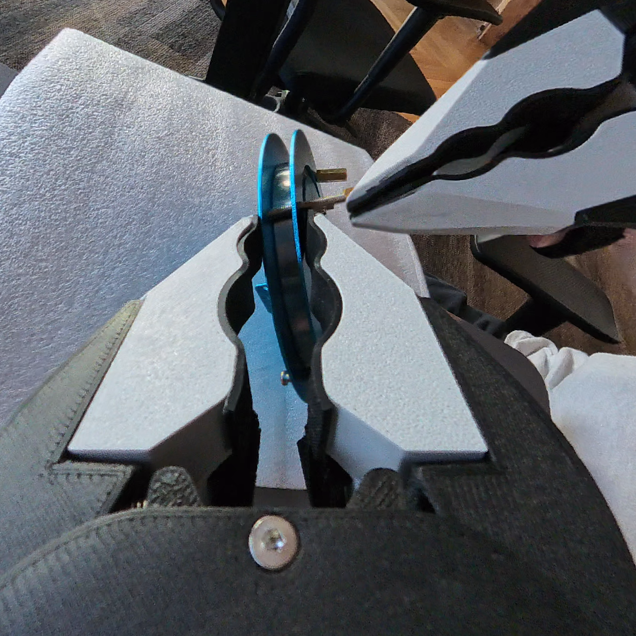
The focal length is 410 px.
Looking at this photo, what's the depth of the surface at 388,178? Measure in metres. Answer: 0.13 m
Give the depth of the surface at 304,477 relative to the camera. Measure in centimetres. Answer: 20 cm
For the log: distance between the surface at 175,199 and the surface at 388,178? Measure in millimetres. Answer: 152 mm
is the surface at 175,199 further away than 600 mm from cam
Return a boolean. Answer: false
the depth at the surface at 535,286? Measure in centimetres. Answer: 53 cm
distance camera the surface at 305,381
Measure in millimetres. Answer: 150 mm
